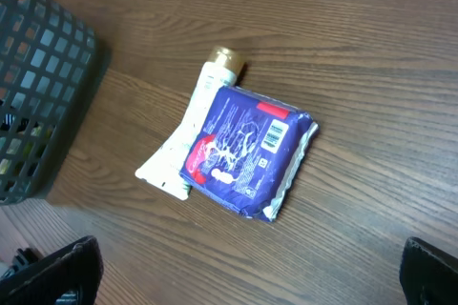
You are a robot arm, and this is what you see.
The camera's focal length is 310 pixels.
### As seen from the wrist camera, should the white barcode at column 276, row 132 be pushed left or right so that it lines up with the gripper?
Left.

### Keeping the white tube at column 159, row 171 where it is, which way must the white barcode at column 276, row 132 be moved to reach it, right or left?
Left.

### Which horizontal direction in the frame leads the purple packet at column 246, row 152 to the white tube at column 159, row 171?
Left.

